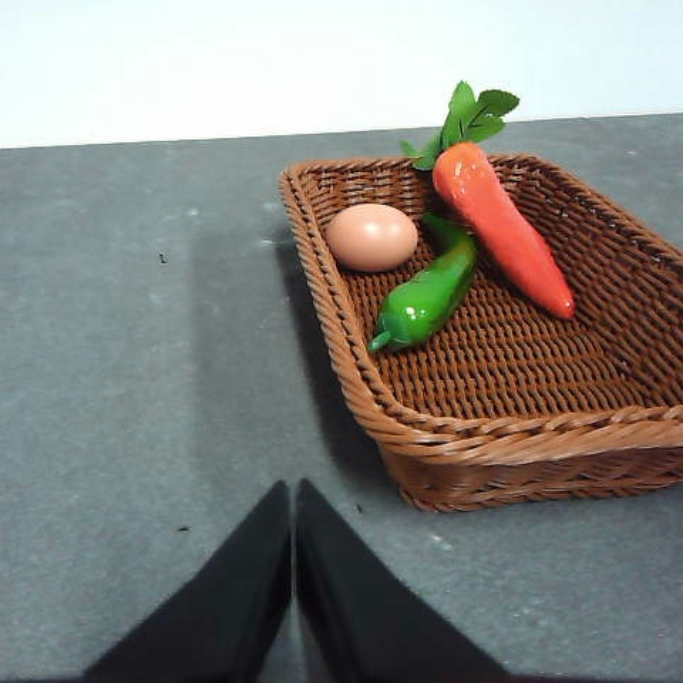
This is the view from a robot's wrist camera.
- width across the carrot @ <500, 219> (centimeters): 3
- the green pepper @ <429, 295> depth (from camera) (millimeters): 346
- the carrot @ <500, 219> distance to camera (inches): 16
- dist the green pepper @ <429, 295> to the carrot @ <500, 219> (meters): 0.10
